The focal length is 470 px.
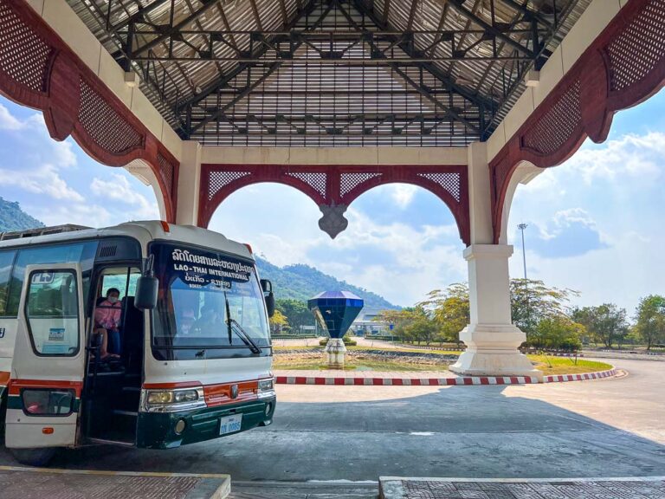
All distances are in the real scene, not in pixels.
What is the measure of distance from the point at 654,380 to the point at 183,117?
14.2 meters

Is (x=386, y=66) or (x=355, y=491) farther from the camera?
(x=386, y=66)

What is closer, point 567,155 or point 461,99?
point 567,155

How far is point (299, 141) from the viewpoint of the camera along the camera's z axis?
42.0 ft

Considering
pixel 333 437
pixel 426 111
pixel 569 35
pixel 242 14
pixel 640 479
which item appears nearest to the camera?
pixel 640 479

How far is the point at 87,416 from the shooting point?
385cm

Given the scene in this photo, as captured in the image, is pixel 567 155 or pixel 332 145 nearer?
pixel 567 155

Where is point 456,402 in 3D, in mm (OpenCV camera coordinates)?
(2160, 2656, 8086)

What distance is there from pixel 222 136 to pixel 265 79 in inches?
76.7

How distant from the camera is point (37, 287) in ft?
14.4

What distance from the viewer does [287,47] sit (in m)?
12.2

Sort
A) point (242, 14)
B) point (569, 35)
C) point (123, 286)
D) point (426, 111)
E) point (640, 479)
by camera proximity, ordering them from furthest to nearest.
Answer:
point (426, 111) → point (242, 14) → point (569, 35) → point (123, 286) → point (640, 479)

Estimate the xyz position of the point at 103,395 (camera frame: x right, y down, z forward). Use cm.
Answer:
(-195, 124, 396)

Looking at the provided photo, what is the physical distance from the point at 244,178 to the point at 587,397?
9290 millimetres

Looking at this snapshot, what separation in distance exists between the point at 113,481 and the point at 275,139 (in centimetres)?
1064

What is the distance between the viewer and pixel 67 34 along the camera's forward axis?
7.04 meters

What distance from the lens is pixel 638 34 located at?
19.0ft

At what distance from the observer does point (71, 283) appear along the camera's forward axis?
13.9 ft

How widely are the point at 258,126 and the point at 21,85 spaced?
701 cm

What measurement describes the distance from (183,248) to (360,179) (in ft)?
28.5

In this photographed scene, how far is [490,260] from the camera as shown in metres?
11.5

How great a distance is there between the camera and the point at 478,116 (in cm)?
1232

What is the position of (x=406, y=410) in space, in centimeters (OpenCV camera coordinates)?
(116, 252, 729)
